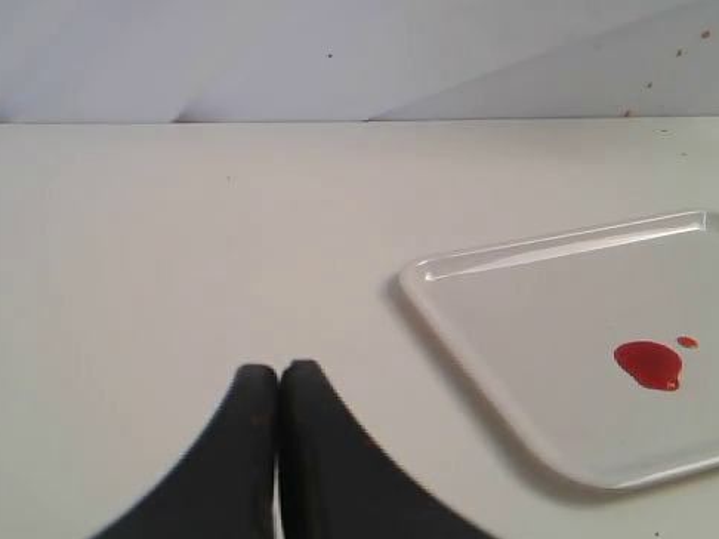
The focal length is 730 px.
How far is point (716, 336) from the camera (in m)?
0.40
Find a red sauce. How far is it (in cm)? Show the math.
Position in the image: (650, 363)
Opposite edges: (620, 365), (681, 365)
Size in pixels = 681 - 620 = 61 px
Physical size ≈ 3.1 cm
Depth = focal length · physical size / size in pixels = 730 · 3.1 / 61 = 37.1 cm
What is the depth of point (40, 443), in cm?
35.0
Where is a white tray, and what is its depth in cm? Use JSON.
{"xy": [534, 313], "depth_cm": 42.1}
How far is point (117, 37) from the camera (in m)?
0.63
